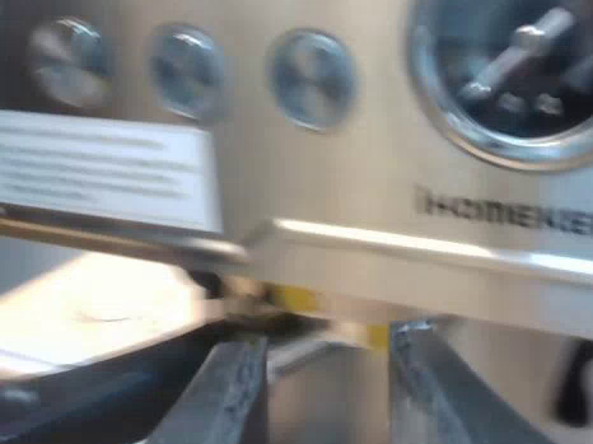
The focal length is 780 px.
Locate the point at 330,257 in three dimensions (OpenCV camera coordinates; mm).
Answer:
(8, 8, 181)

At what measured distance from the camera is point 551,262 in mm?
158

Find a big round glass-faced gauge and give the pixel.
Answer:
(535,33)

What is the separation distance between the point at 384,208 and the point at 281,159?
0.026m

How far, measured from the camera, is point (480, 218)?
0.530 feet

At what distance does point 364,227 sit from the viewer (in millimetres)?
174

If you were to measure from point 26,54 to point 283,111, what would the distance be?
0.232ft

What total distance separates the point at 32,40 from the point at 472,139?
111 millimetres

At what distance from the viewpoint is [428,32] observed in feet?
0.502

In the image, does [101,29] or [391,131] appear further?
[101,29]

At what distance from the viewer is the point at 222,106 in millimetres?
179

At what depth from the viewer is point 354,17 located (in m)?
0.158

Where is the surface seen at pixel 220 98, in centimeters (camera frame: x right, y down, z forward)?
(-1.7, -2.8, 17.8)

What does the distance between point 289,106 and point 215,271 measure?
5.0 cm

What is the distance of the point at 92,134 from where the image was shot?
19.7cm

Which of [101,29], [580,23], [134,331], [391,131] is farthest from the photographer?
[134,331]

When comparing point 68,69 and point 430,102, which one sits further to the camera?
point 68,69

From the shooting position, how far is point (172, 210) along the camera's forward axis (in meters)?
0.196

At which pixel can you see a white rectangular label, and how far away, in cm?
(89, 167), 20.2 cm
